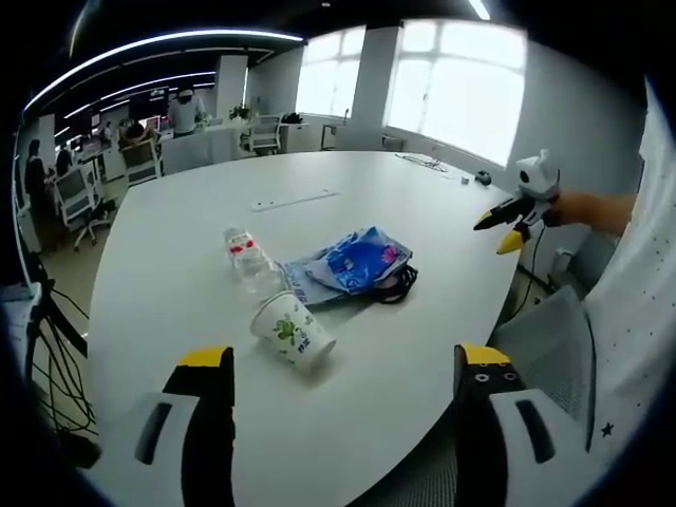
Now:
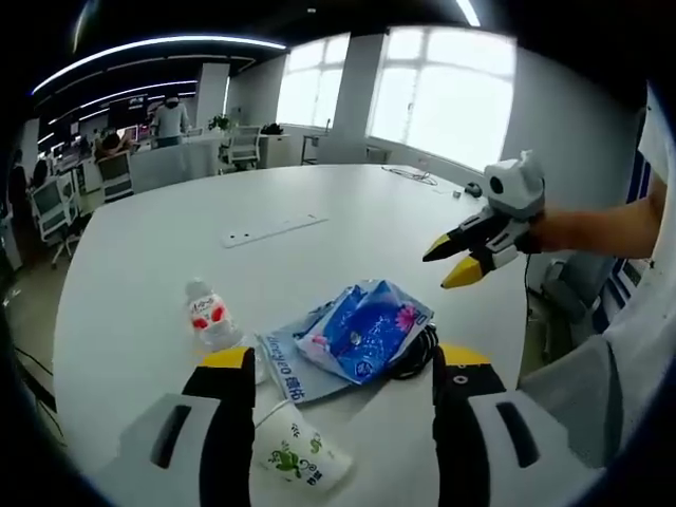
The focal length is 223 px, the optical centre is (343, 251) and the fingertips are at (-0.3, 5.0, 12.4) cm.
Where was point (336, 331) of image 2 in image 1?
[334, 256]
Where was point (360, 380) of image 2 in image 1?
[349, 290]
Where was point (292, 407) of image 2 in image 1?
[296, 297]
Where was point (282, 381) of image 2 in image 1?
[292, 289]
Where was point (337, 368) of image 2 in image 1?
[334, 282]
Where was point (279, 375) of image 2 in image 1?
[290, 285]
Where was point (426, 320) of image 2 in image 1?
[406, 258]
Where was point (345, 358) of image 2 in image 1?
[340, 275]
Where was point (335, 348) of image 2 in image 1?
[333, 266]
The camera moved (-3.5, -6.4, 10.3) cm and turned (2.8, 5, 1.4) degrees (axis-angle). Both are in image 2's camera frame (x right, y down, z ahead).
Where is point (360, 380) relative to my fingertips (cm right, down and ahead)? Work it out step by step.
Match in image 1: (349, 290)
Lens distortion: too large to triangulate
Depth by eye ~ 19.9 cm
Right of the camera ~ 1.7 cm
Down from the camera ~ 13.1 cm
From the fingertips = (right, down, depth) - fingertips = (1.7, 13.1, 19.9) - (-0.3, 5.0, 12.4) = (2.0, 8.1, 7.5) cm
Is that point where the fingertips would close? no
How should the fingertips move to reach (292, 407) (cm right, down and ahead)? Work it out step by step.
Match in image 1: (296, 297)
Lens distortion: too large to triangulate
Depth by eye ~ 15.6 cm
Right of the camera ~ -4.5 cm
Down from the camera ~ 13.5 cm
From the fingertips = (right, down, depth) - fingertips = (-4.5, 13.5, 15.6) - (-0.3, 5.0, 12.4) = (-4.2, 8.5, 3.2) cm
Is that point where the fingertips would close? no
